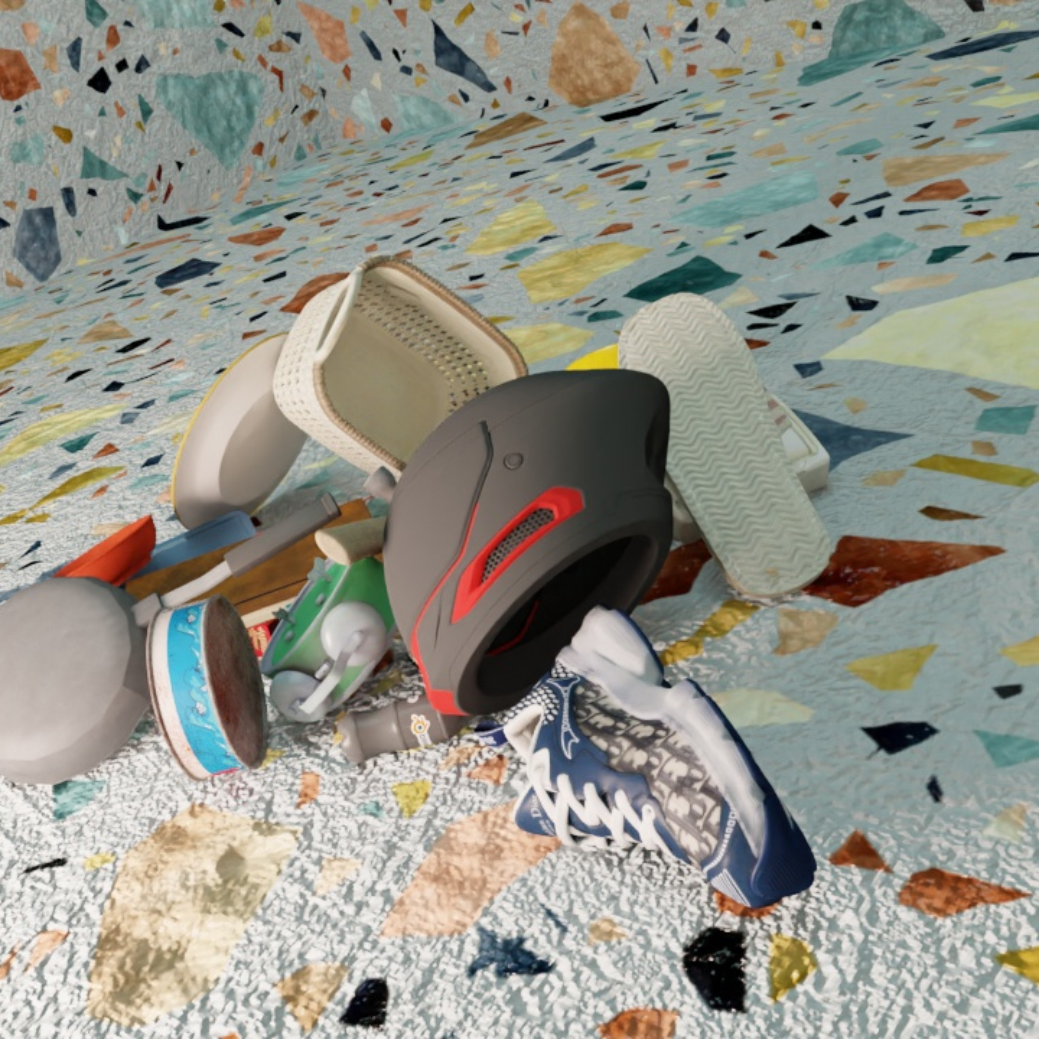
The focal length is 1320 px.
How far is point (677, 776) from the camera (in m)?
0.723
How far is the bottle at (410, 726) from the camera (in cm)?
93.0
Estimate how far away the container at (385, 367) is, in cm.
128.5
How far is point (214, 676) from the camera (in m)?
0.942
